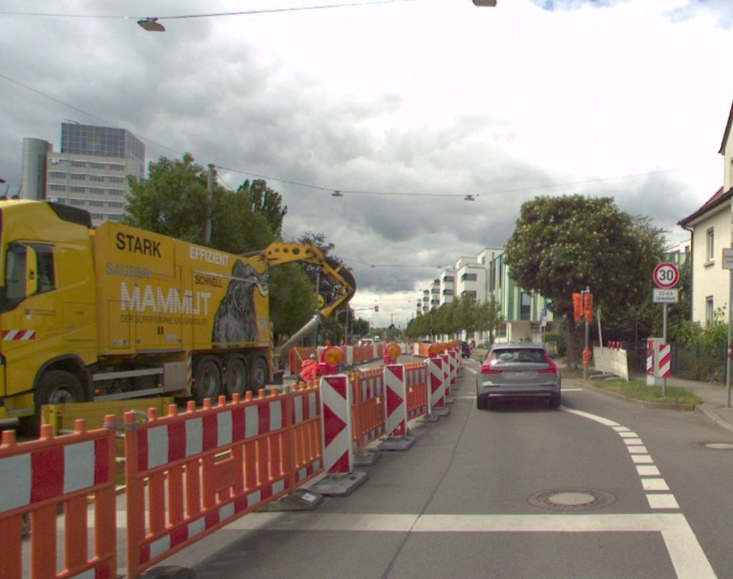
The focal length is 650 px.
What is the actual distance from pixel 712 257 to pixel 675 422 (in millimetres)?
19782

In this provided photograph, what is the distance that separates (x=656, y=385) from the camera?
15.1 metres

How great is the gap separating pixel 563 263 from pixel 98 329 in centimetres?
1497

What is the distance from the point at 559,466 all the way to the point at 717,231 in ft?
76.1

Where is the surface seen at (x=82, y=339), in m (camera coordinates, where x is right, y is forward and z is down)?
(-4.45, 12.79, 0.88)

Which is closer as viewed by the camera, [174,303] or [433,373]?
[433,373]

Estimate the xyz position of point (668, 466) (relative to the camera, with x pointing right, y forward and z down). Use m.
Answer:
(3.48, 6.85, 2.04)

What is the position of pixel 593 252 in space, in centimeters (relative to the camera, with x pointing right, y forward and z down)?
(839, 2291, -145)

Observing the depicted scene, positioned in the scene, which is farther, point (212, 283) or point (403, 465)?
point (212, 283)

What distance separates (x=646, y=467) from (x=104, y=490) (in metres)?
5.32

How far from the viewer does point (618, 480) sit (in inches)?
253

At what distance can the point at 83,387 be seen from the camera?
12909 millimetres

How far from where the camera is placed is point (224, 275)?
1767 centimetres

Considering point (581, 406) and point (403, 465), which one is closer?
point (403, 465)

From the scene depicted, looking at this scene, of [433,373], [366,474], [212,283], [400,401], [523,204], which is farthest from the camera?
[523,204]

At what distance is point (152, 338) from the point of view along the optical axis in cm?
1472

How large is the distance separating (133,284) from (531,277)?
15.3m

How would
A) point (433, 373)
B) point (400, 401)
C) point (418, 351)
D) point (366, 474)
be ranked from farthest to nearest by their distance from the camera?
point (418, 351) → point (433, 373) → point (400, 401) → point (366, 474)

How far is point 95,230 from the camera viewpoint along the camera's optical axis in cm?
1405

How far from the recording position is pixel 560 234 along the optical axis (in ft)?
77.6

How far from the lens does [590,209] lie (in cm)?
2414

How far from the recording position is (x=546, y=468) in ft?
23.5

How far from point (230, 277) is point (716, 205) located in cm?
1949
